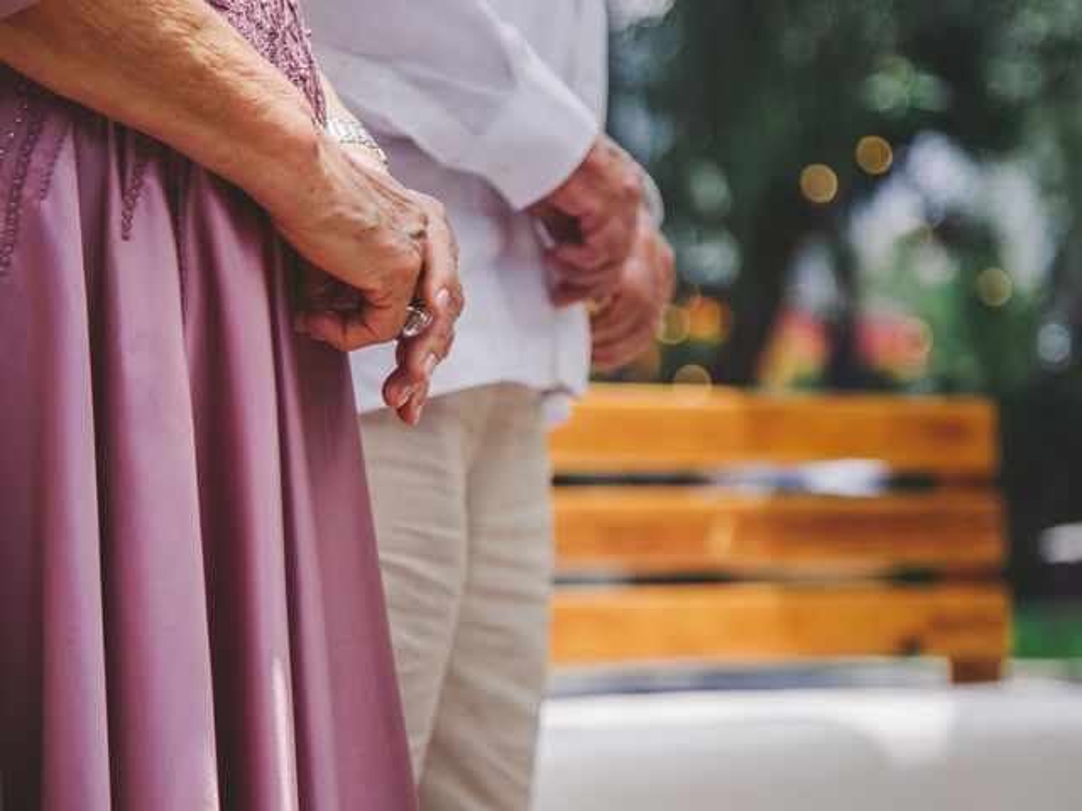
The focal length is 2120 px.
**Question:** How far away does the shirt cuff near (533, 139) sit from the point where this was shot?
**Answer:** Roughly 1.53 meters

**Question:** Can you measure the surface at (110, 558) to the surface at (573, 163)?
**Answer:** Roughly 0.51 meters

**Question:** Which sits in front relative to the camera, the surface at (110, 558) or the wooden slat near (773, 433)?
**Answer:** The surface at (110, 558)

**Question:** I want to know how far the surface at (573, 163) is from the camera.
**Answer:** Roughly 1.55 meters

